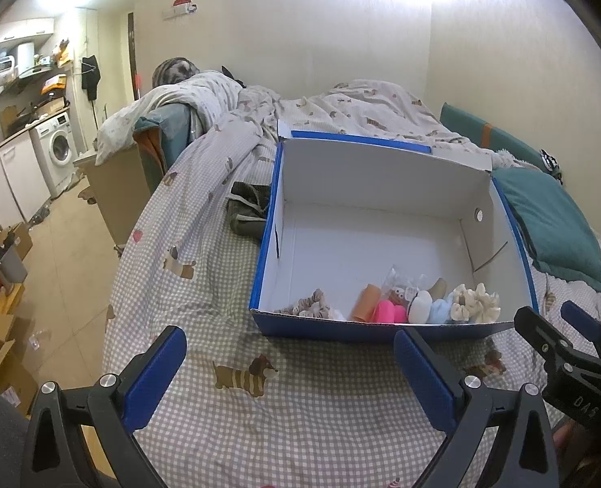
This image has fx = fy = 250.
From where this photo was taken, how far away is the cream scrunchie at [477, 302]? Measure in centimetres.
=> 22.5
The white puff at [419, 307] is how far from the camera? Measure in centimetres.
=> 25.9
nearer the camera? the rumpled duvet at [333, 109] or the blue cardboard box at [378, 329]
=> blue cardboard box
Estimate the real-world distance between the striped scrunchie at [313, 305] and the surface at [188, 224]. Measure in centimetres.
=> 25.3
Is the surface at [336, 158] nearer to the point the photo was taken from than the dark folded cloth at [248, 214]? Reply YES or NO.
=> YES
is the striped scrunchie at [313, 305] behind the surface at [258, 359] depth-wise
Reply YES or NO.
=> YES
